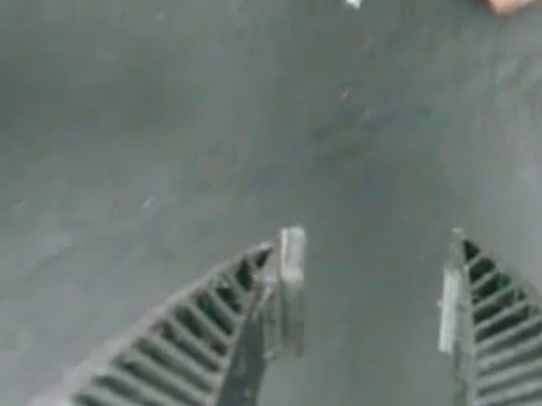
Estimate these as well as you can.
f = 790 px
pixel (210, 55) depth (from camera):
19.7 cm
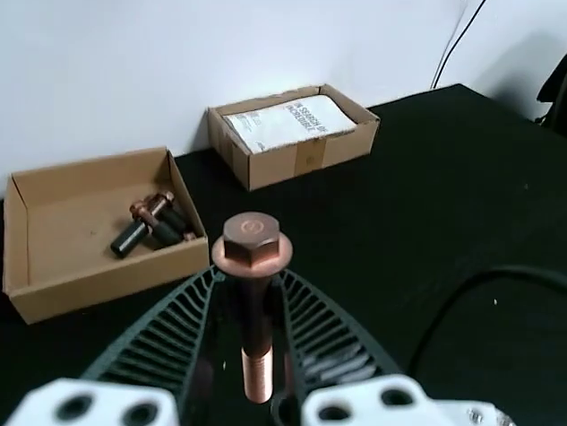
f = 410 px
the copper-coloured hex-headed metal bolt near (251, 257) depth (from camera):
11.0 cm
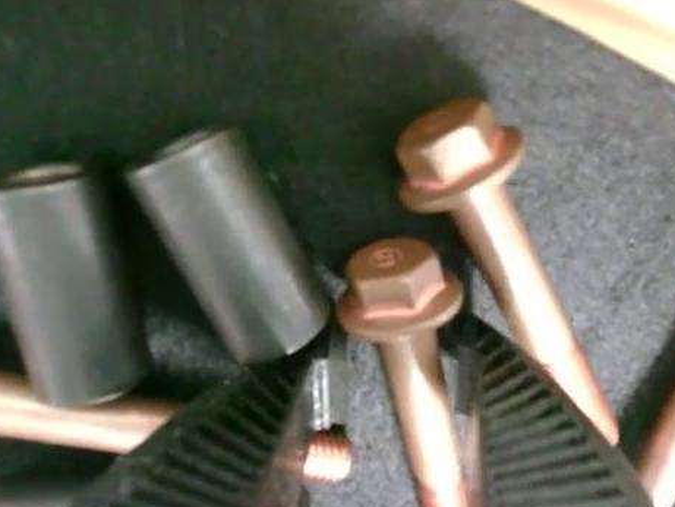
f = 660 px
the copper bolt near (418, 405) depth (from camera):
11.1 cm
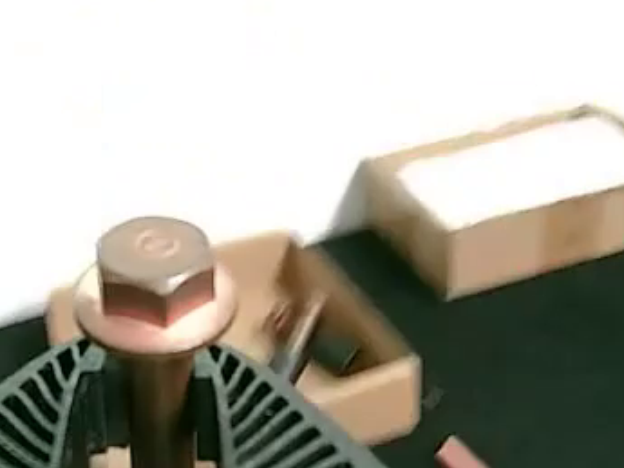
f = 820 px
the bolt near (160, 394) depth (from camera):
10.9 cm
